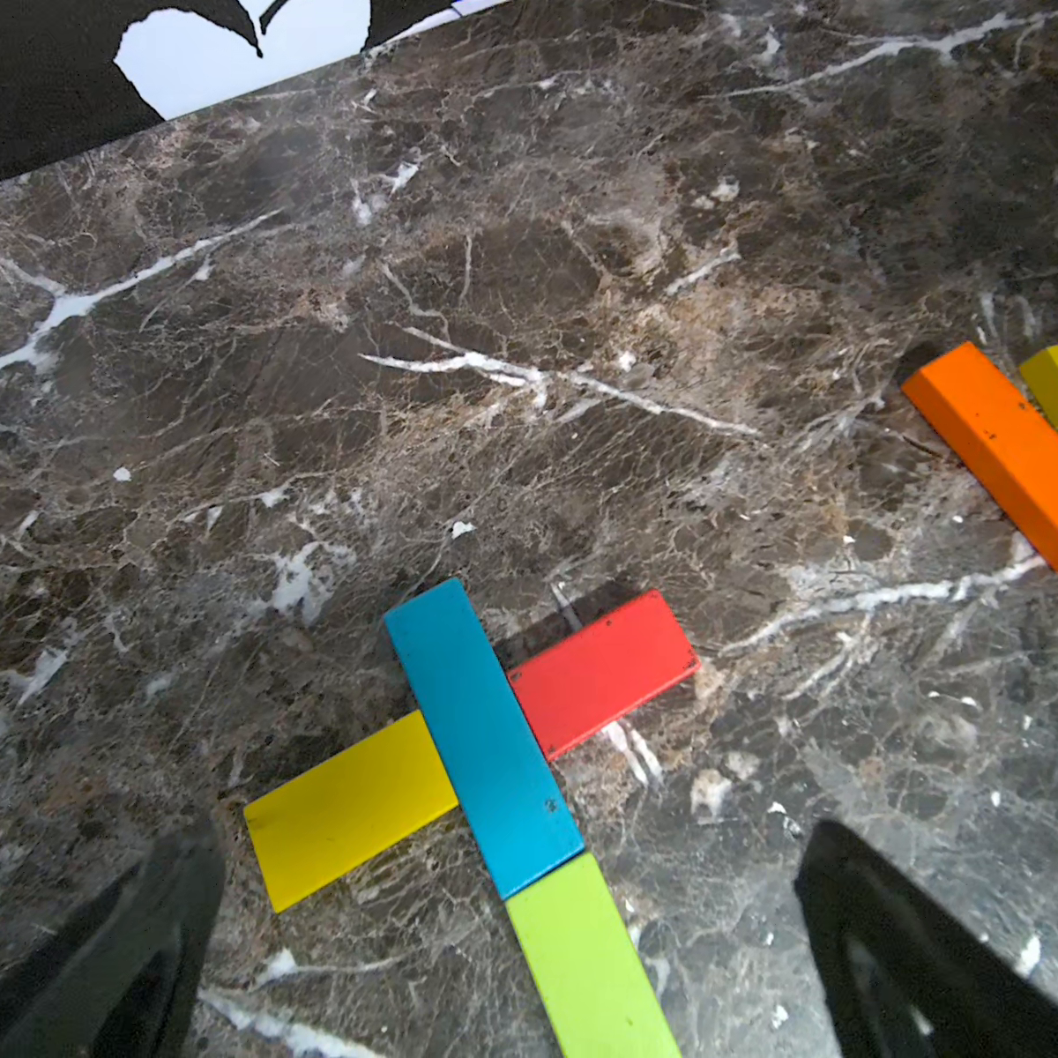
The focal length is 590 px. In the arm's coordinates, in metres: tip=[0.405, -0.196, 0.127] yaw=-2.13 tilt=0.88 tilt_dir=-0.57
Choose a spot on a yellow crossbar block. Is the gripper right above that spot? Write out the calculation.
Yellow crossbar block: pixel (349, 806)
Where the gripper would land: (495, 822)
Offset right in the image ~ -0.044 m
Offset up in the image ~ 0.004 m
Image right, in the arm's axes = (cos(yaw), sin(yaw)) = (cos(-2.13), sin(-2.13)) = (-0.531, -0.848)
Image up, in the arm's axes = (-sin(yaw), cos(yaw)) = (0.848, -0.531)
Move = offset right * image right + offset up * image up = -0.044 * (-0.531, -0.848) + 0.004 * (0.848, -0.531) = (0.027, 0.035) m
Target = tip + move = (0.405, -0.196) + (0.027, 0.035) = (0.432, -0.161) m
Length of the move = sqrt(0.027**2 + 0.035**2) = 0.044 m
Lined up (within 0.02 m)? 0.044 >= 0.02, so no
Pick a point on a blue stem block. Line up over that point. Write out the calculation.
Blue stem block: pixel (480, 733)
Where the gripper would land: (495, 822)
Offset right in the image ~ -0.005 m
Offset up in the image ~ 0.024 m
Image right, in the arm's axes = (cos(yaw), sin(yaw)) = (cos(-2.13), sin(-2.13)) = (-0.531, -0.848)
Image up, in the arm's axes = (-sin(yaw), cos(yaw)) = (0.848, -0.531)
Move = offset right * image right + offset up * image up = -0.005 * (-0.531, -0.848) + 0.024 * (0.848, -0.531) = (0.023, -0.009) m
Target = tip + move = (0.405, -0.196) + (0.023, -0.009) = (0.428, -0.205) m
Length of the move = sqrt(0.023**2 + (-0.009)**2) = 0.025 m
Lined up already (within 0.02 m)? 0.025 >= 0.02, so no
